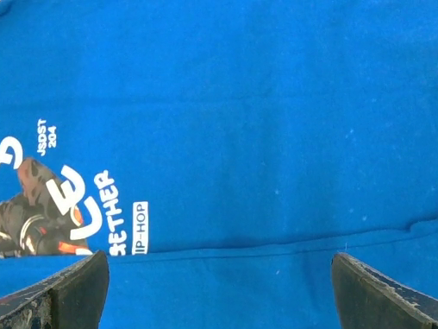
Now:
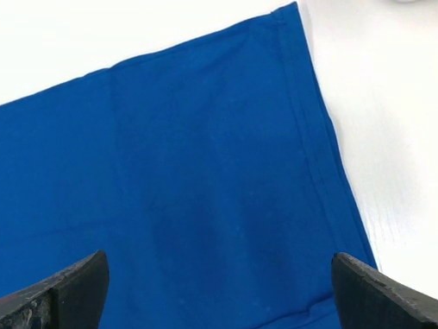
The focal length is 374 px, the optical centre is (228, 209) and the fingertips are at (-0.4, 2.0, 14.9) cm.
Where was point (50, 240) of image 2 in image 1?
[162, 109]
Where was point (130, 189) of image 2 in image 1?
[250, 74]
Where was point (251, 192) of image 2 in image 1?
[374, 98]
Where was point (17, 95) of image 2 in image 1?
out of view
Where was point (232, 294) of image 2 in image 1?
[330, 195]
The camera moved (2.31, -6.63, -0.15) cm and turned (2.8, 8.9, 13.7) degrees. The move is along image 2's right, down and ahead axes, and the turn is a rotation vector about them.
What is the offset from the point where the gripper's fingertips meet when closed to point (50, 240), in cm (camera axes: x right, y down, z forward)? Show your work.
In image 1: (162, 109)
Lens distortion: small
Without the rotation = (162, 109) rotated by (-2.8, -8.9, -13.7) degrees = (81, 150)
Disparity in y = 150 − 240 = -90 px
Pixels from centre = 150 − 209 = -59 px
Depth = (focal length × move down − pixels from centre × move ahead) ÷ disparity = (374 × (-6.63) − (-59) × (-0.15)) ÷ (-90) = (-2479.62 − 8.85) ÷ (-90) = -2488.47 ÷ (-90) = 27.6 cm
Right of the camera = (x − centre x) × depth ÷ focal length = (50 − 228) × 27.6 ÷ 374 = -13.1 cm
Down from the camera = (y − centre y) × depth ÷ focal length = (240 − 209) × 27.6 ÷ 374 = 2.3 cm
Offset = (right, down, depth) − fingertips = (-13.1, 2.3, 27.6) − (-0.4, 2.0, 14.9) = (-12.7, 0.3, 12.7) cm
Between the fingers? no
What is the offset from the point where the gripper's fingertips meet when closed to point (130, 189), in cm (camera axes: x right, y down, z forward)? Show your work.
In image 1: (250, 74)
Lens distortion: small
Without the rotation = (250, 74) rotated by (-2.8, -8.9, -13.7) degrees = (162, 99)
Disparity in y = 99 − 189 = -90 px
Pixels from centre = 99 − 209 = -110 px
Depth = (focal length × move down − pixels from centre × move ahead) ÷ disparity = (374 × (-6.63) − (-110) × (-0.15)) ÷ (-90) = (-2479.62 − 16.5) ÷ (-90) = -2496.12 ÷ (-90) = 27.7 cm
Right of the camera = (x − centre x) × depth ÷ focal length = (130 − 228) × 27.7 ÷ 374 = -7.3 cm
Down from the camera = (y − centre y) × depth ÷ focal length = (189 − 209) × 27.7 ÷ 374 = -1.5 cm
Offset = (right, down, depth) − fingertips = (-7.3, -1.5, 27.7) − (-0.4, 2.0, 14.9) = (-6.9, -3.5, 12.8) cm
Between the fingers? no
